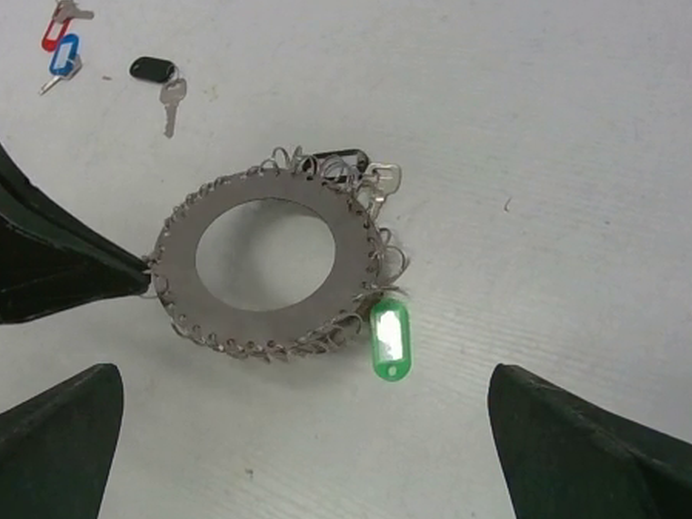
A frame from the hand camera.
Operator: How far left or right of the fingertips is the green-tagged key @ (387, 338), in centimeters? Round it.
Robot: right by 5 centimeters
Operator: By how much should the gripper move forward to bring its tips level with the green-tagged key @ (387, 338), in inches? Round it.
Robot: approx. 5 inches
